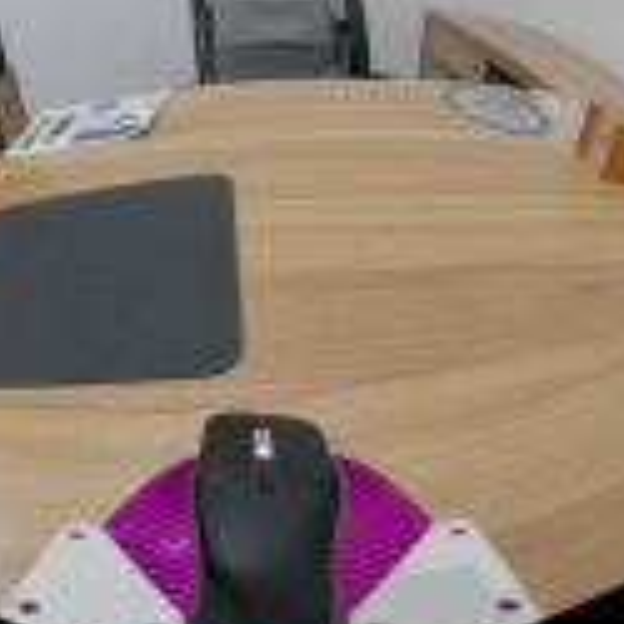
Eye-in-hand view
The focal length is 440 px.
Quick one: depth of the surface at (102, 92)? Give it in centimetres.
146.4 cm.
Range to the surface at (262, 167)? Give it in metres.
0.382 m.
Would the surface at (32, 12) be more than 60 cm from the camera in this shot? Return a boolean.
True
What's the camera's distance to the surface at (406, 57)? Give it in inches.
60.5 in.
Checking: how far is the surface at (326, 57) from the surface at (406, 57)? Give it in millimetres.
917 mm.
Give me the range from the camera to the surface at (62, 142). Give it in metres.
0.433 m.
